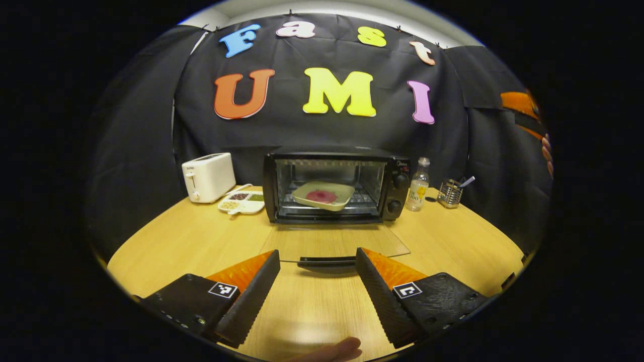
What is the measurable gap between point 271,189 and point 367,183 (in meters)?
0.27

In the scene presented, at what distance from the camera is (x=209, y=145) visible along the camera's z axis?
1.983 feet

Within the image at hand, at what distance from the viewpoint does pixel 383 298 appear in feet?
0.21

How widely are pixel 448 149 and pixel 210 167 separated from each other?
1.12m

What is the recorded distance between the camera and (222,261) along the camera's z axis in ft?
0.77

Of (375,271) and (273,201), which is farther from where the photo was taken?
(273,201)

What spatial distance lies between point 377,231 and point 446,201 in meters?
0.34

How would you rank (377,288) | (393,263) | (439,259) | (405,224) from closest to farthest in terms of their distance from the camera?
(377,288)
(393,263)
(439,259)
(405,224)

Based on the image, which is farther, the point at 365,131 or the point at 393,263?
the point at 365,131

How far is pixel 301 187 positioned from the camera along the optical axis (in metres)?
0.45

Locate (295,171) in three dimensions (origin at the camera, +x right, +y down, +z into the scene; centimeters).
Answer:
(-8.8, -5.0, 55.2)

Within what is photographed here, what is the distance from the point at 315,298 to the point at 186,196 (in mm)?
869

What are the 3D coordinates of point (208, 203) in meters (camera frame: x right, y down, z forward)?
(-0.381, 0.077, 0.450)

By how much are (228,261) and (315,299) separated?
0.18 m

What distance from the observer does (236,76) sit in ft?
1.73

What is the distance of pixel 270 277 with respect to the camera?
108 mm

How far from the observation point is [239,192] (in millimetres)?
521

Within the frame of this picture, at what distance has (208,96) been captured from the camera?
525 mm

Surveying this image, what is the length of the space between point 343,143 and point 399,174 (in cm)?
40.5

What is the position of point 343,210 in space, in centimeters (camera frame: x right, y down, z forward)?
(5.6, 7.2, 37.8)

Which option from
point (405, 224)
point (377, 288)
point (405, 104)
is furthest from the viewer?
point (405, 104)

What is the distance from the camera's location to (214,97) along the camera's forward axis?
53.6cm

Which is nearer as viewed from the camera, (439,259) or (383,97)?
(439,259)
